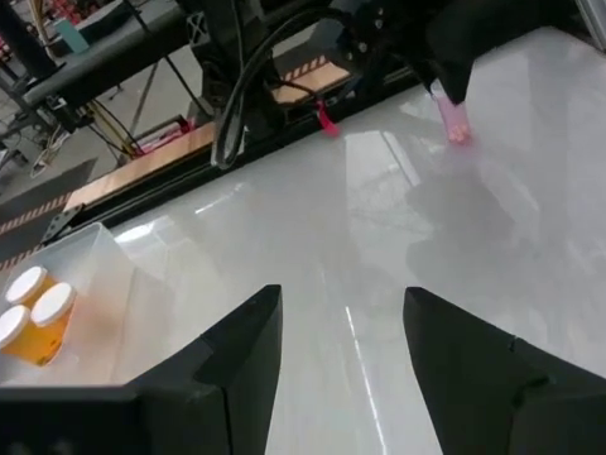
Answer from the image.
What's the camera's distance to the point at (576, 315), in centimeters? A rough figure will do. It's roughly 25 centimeters from the lens.
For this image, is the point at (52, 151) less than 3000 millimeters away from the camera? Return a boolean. False
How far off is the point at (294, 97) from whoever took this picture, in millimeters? Close to 555 millimeters.
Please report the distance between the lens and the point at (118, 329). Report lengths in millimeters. About 421 millimeters.
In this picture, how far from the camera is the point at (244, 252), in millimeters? Approximately 423 millimeters.
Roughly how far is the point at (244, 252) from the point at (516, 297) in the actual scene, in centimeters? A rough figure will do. I get 25 centimeters.
